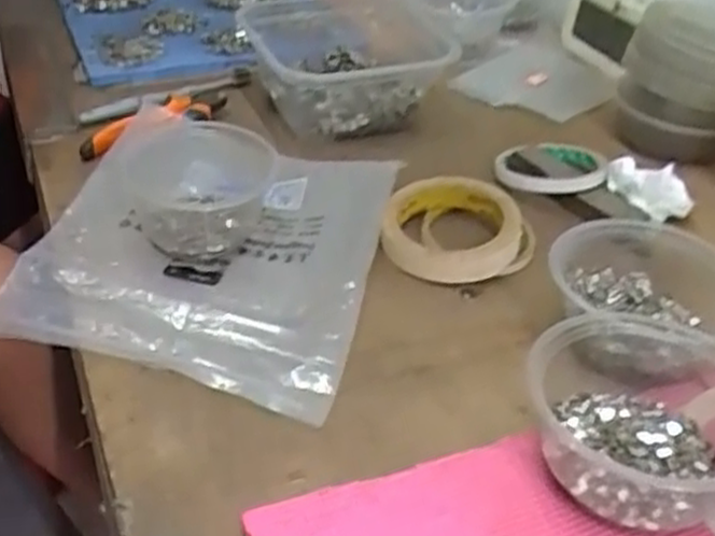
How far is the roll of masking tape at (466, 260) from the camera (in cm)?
61.4
